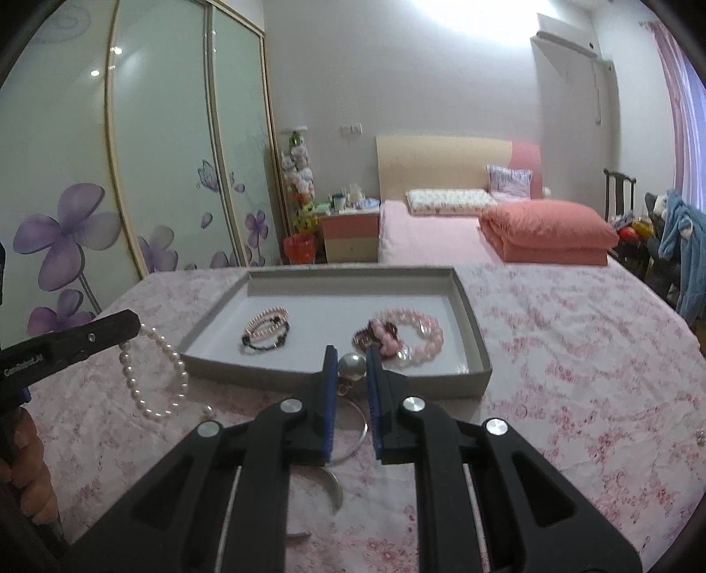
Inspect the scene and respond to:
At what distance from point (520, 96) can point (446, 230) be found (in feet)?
5.408

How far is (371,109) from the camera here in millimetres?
1907

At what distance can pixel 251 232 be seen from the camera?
6.012 feet

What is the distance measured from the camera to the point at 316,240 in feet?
7.382

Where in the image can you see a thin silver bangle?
(358,434)

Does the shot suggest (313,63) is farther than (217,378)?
Yes

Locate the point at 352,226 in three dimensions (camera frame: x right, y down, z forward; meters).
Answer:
(0.005, -0.472, 2.059)

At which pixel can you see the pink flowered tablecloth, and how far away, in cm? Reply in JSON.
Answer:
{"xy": [574, 375], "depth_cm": 20.6}

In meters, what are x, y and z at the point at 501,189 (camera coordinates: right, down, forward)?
(1.222, -0.802, 1.877)

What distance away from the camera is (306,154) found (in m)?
1.985

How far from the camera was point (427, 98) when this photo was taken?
1.794 m

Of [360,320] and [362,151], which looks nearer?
[360,320]

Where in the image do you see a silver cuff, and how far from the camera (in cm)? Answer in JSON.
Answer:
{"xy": [333, 489], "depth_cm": 15.8}

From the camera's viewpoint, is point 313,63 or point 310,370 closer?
point 310,370

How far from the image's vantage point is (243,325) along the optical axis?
351 millimetres

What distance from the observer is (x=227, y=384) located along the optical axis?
0.847 ft

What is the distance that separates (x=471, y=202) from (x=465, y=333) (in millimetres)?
1737

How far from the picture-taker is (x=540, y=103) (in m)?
1.583

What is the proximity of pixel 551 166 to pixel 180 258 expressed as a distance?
2985 mm

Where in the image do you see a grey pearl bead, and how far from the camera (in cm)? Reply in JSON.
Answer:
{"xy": [352, 367], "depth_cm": 12.5}

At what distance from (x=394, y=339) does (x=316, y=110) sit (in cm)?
231.2
